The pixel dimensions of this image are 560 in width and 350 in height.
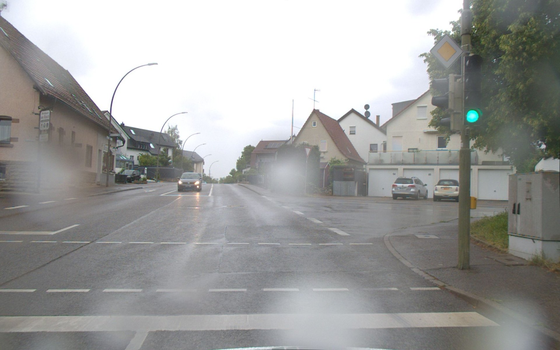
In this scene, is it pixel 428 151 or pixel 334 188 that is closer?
pixel 334 188

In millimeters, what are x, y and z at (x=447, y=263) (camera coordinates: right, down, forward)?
(2775, 1481, 8007)

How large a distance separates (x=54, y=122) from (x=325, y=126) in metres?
38.8

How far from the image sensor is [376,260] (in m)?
8.45

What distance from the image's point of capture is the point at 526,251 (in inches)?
327

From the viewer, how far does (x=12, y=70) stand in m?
26.0

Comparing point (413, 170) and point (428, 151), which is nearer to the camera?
point (413, 170)

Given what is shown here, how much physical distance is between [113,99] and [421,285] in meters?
36.7

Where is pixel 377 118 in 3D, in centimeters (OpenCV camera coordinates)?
(1529, -833, 7736)

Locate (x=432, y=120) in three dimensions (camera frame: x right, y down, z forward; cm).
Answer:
(469, -155, 1491)

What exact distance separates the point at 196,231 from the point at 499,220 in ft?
24.4

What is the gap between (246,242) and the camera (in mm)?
10463

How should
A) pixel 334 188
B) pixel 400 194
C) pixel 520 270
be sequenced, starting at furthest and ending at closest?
pixel 334 188
pixel 400 194
pixel 520 270

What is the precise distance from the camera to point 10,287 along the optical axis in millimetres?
6298

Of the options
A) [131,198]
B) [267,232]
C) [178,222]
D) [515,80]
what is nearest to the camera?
[515,80]

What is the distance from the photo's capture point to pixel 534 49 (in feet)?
32.8

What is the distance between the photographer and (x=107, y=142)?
41867 millimetres

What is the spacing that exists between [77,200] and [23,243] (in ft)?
44.3

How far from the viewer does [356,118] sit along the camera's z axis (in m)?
72.5

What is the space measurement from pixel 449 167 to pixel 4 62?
30631mm

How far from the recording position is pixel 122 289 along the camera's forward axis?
6.24 metres

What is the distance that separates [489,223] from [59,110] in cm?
2663

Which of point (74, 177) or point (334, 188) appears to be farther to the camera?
point (334, 188)
